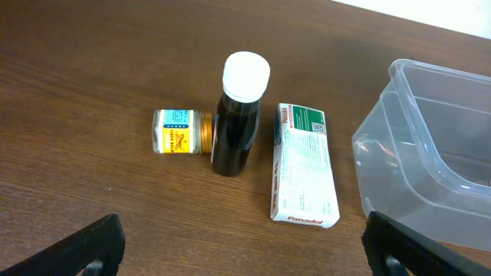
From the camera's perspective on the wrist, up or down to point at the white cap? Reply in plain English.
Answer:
In the camera picture, the vertical way to aim at the white cap is up.
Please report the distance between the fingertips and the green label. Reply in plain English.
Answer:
The green label sits 18.1 centimeters from the gripper's fingertips.
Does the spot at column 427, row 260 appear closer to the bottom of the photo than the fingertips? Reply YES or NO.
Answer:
YES.
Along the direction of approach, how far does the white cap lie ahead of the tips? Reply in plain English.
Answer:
The forward distance from the fingertips along the gripper's axis to the white cap is 9.2 centimeters.
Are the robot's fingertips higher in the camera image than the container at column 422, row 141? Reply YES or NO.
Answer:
NO.
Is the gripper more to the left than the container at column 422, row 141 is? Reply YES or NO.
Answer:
YES
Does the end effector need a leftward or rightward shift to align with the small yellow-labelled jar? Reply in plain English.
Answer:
Horizontally, the small yellow-labelled jar is offset from the gripper to the left.
